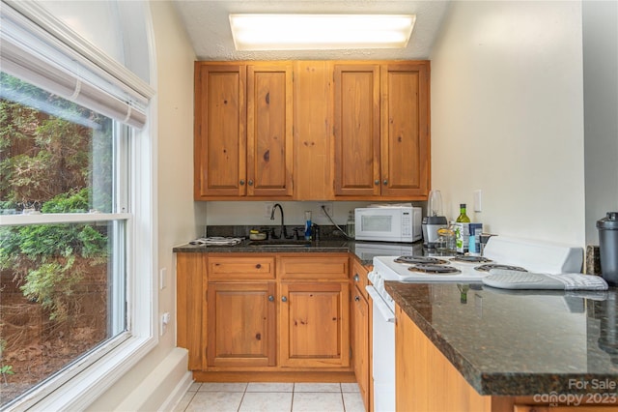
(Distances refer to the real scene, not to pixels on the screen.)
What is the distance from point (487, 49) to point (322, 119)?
3.95ft

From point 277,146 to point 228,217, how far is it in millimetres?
805

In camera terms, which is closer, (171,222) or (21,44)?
(21,44)

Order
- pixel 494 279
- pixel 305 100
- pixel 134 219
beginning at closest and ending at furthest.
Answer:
1. pixel 494 279
2. pixel 134 219
3. pixel 305 100

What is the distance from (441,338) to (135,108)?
1.71 meters

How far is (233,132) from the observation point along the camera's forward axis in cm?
246

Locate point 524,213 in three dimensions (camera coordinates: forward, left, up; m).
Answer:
(1.29, -0.91, -0.03)

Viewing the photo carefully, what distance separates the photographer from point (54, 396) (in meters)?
1.11

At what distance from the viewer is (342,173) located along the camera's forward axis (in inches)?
97.0

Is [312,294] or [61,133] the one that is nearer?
[61,133]

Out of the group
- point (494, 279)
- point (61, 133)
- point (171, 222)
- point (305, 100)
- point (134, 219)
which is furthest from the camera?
point (305, 100)

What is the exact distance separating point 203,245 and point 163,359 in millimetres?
736

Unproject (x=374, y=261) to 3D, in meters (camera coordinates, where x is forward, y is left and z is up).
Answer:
(1.35, -0.29, -0.25)

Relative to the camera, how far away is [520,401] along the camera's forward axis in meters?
0.42

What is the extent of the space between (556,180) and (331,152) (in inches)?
61.6

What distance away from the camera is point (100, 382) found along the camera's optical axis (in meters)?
1.25

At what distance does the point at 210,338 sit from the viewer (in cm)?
207

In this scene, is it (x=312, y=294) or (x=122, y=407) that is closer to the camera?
(x=122, y=407)

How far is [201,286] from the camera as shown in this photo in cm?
207

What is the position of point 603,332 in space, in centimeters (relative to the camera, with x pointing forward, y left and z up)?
(53, -51, -22)

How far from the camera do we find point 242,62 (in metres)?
2.46

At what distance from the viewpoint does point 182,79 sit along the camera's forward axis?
2.19 meters

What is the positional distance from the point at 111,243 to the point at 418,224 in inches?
79.5
